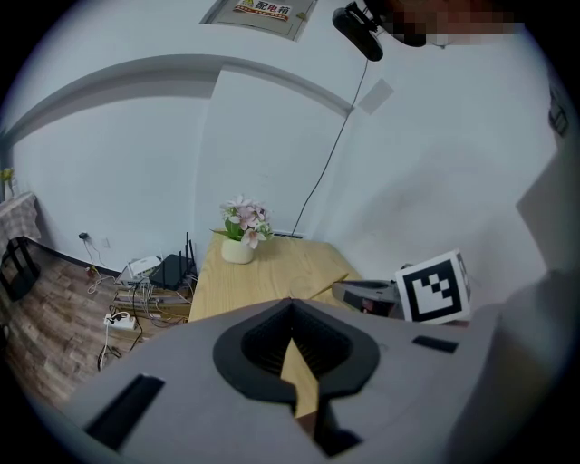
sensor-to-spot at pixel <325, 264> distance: 22.3 inches.
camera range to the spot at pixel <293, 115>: 20.7 inches.
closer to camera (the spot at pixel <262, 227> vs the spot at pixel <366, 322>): The spot at pixel <366, 322>.
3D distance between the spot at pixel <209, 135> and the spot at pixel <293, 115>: 15.3 inches.
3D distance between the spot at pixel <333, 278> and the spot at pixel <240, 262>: 13.2 inches.
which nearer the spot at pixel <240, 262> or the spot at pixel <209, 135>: The spot at pixel <240, 262>.
